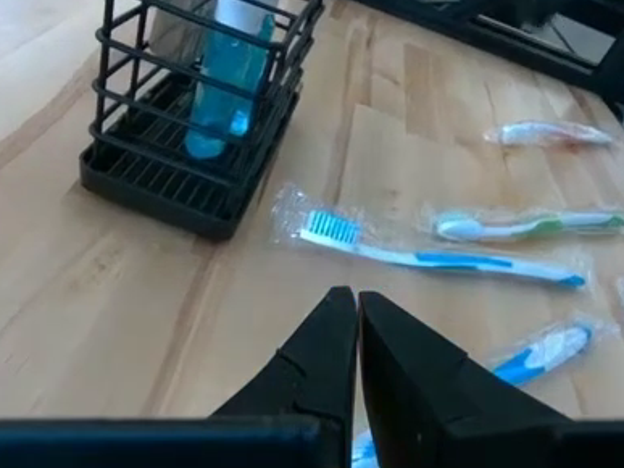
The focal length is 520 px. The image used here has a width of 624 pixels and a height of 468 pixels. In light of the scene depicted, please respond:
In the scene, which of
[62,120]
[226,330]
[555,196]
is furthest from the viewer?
[555,196]

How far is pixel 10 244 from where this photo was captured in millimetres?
223

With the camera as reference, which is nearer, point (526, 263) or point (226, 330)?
point (226, 330)

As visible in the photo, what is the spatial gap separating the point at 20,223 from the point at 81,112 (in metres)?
0.104

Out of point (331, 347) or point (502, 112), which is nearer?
point (331, 347)

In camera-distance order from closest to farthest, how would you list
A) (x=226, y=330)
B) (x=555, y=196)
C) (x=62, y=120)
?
1. (x=226, y=330)
2. (x=62, y=120)
3. (x=555, y=196)

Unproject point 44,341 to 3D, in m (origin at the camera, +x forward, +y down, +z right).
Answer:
(0.196, 0.040, -0.101)

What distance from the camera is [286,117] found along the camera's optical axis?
1.198 ft

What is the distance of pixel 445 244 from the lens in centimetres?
32.3

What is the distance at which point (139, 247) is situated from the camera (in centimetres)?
24.6

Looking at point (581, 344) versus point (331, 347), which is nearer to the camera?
point (331, 347)

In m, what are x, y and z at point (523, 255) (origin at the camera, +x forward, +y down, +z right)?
(0.342, 0.014, 0.138)

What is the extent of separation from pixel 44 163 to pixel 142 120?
0.193 ft

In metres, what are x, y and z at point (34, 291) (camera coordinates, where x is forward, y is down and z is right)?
(0.210, 0.023, -0.112)

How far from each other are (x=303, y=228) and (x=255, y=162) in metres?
0.046

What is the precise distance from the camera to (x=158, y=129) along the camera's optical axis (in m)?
0.301

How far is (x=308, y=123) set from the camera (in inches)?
15.21

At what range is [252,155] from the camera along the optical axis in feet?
0.957

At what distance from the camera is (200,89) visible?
269 millimetres

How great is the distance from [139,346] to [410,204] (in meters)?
0.204

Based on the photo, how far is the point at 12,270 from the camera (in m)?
0.214

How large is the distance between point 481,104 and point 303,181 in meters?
0.280

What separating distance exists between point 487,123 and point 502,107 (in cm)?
6.1
